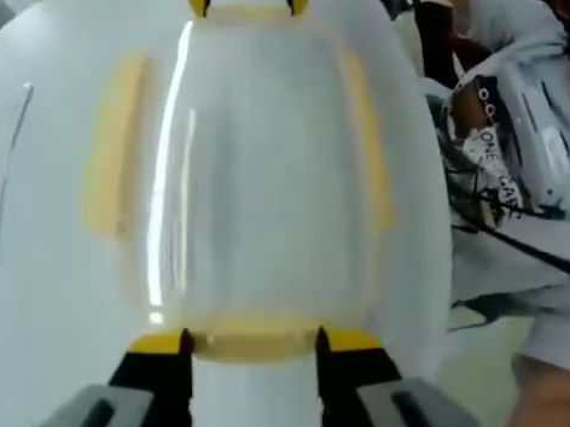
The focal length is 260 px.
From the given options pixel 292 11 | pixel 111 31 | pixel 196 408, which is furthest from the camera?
pixel 111 31

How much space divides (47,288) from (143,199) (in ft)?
0.537

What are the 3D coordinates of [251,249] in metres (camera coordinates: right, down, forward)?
(-0.027, 0.029, 0.207)

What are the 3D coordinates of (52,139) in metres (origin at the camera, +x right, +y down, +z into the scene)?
(-0.279, -0.093, 0.203)

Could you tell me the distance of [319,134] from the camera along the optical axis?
228 millimetres

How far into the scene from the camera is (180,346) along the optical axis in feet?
0.273

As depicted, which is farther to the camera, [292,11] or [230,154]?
[230,154]

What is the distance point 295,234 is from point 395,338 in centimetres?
14.2

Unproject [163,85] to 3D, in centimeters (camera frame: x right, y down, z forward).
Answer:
(-12.5, -13.8, 22.3)

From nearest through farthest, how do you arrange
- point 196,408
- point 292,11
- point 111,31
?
1. point 292,11
2. point 196,408
3. point 111,31

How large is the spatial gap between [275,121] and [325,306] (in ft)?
0.563

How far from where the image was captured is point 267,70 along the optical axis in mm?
236

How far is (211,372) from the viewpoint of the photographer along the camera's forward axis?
187 mm

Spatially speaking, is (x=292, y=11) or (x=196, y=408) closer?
(x=292, y=11)

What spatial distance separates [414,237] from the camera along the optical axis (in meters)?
0.223

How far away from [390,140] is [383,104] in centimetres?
4.3

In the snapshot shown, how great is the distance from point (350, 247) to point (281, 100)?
0.496 ft

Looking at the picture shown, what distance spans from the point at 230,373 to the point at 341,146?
22.9 cm

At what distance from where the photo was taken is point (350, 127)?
0.233 metres

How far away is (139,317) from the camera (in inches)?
7.39

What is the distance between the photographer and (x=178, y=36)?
23.6cm

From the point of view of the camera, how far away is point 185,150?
8.45 inches
